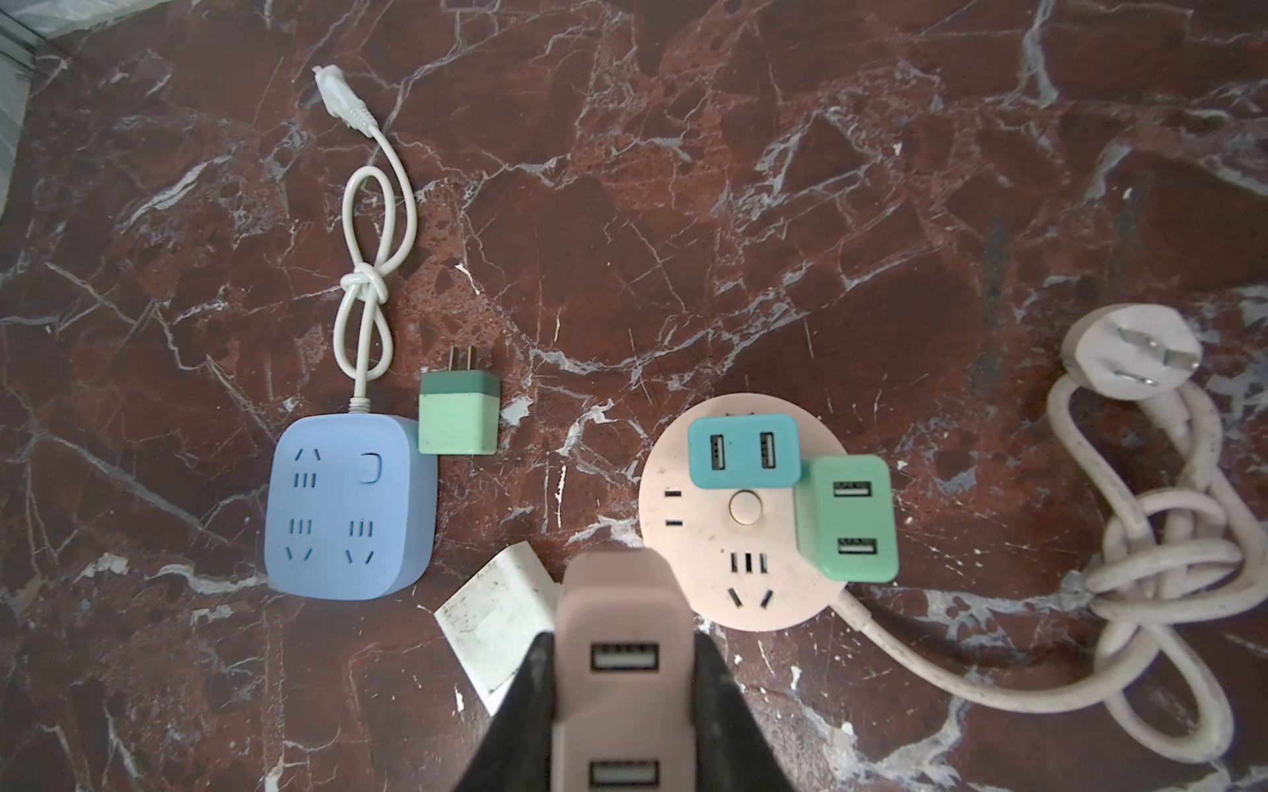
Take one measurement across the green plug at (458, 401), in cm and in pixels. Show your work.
Real size: about 4.6 cm
Opposite edges: (418, 400), (499, 402)
Size in pixels = sqrt((499 - 418)^2 + (402 - 400)^2) = 81 px
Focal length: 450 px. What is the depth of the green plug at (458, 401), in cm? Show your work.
Distance from the camera = focal length * real size / size in pixels = 450 * 4.6 / 81 = 25.6 cm
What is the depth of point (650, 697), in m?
0.076
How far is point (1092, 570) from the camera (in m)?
0.179
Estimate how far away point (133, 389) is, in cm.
35.4
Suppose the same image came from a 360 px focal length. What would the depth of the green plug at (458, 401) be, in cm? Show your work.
Distance from the camera = focal length * real size / size in pixels = 360 * 4.6 / 81 = 20.4 cm
